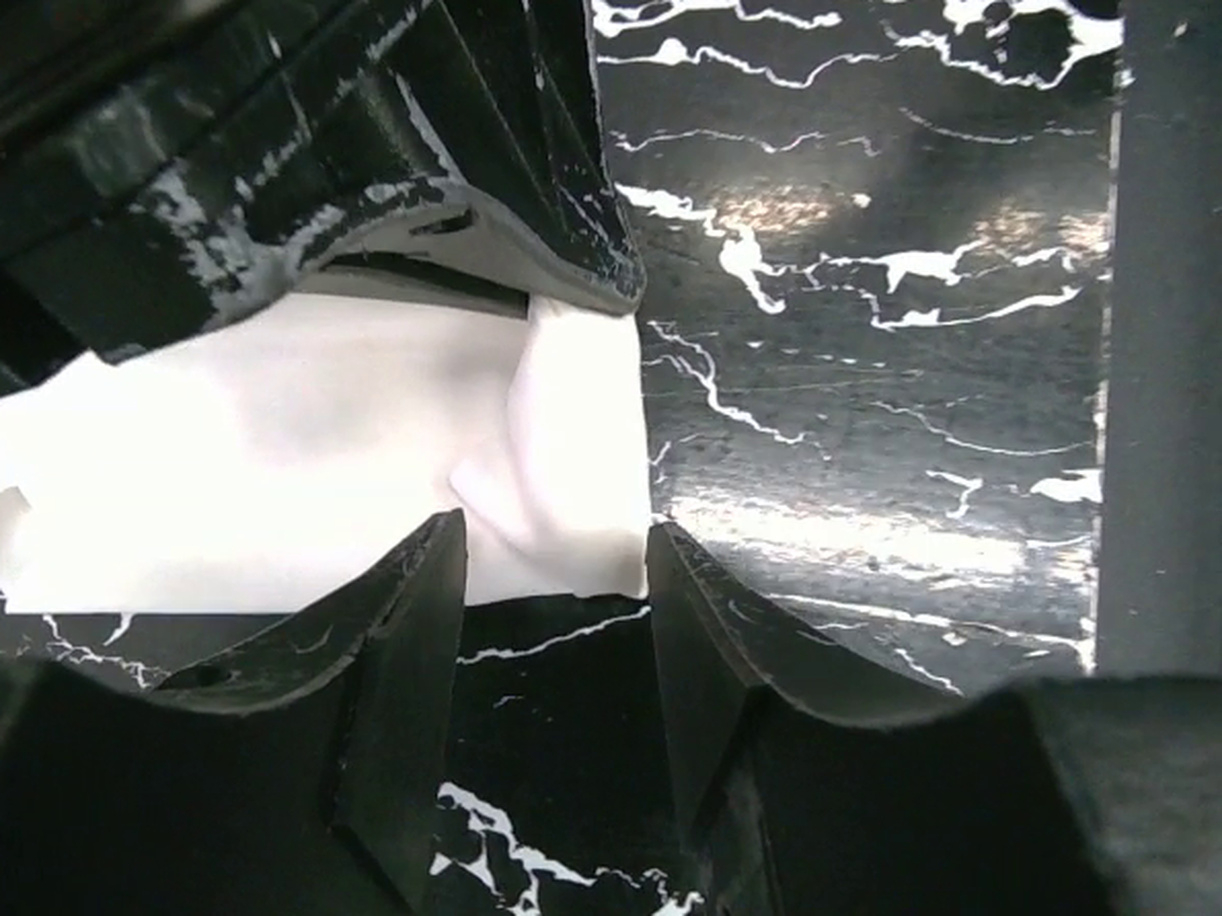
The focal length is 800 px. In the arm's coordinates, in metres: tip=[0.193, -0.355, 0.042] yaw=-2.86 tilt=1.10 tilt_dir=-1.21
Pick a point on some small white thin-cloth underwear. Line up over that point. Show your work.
Small white thin-cloth underwear: at (298, 465)
Going straight down, the gripper lands at: (565, 547)
Gap right in the picture ≈ -0.065 m
Gap up in the picture ≈ 0.020 m
Picture right, in the arm's axes = (cos(yaw), sin(yaw)) = (cos(-2.86), sin(-2.86)) = (-0.961, -0.278)
Picture up, in the arm's axes = (-sin(yaw), cos(yaw)) = (0.278, -0.961)
Move = gap right × picture right + gap up × picture up = -0.065 × (-0.961, -0.278) + 0.020 × (0.278, -0.961) = (0.068, -0.001) m
Target = tip + move = (0.193, -0.355) + (0.068, -0.001) = (0.261, -0.356) m
Length of the move = √(0.068² + (-0.001)²) = 0.068 m
Lined up already (within 0.02 m)? 0.068 ≥ 0.02, so no
